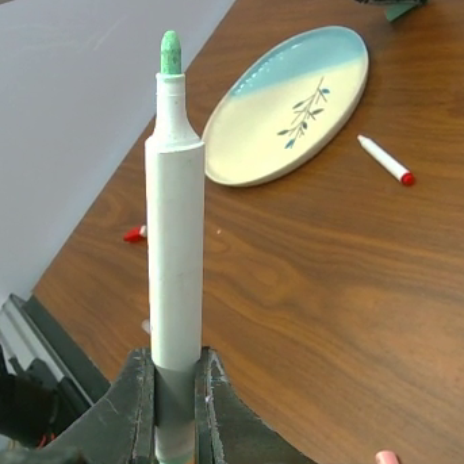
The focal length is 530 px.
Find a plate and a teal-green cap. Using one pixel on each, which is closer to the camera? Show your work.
Plate: at (298, 94), depth ≈ 56.1 cm
Teal-green cap: at (172, 53), depth ≈ 10.1 cm
Depths: 10.1 < 56.1
Closer to the camera: teal-green cap
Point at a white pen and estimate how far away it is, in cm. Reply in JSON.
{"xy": [369, 146], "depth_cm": 45.5}
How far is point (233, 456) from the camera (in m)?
0.076
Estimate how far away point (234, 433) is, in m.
0.087
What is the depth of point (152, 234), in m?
0.117
